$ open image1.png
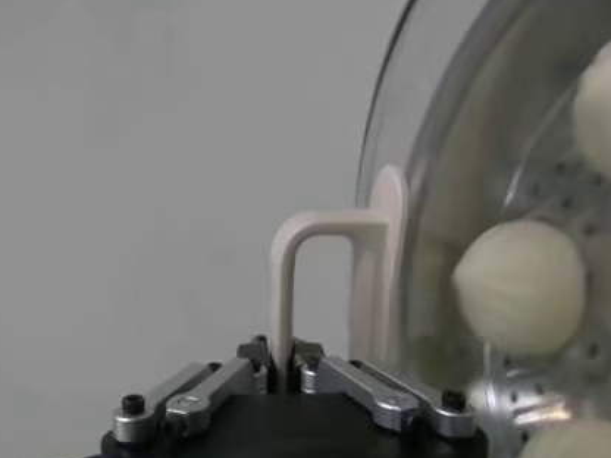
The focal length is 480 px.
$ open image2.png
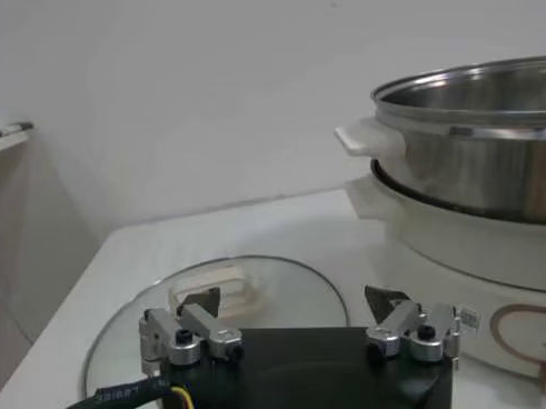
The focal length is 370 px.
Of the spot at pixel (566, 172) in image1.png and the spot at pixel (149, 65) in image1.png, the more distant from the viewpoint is the spot at pixel (149, 65) in image1.png.
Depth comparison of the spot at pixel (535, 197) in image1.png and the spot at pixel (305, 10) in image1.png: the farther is the spot at pixel (305, 10) in image1.png.
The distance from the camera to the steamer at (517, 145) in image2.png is 9 inches.
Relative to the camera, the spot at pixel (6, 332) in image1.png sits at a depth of 20 inches.
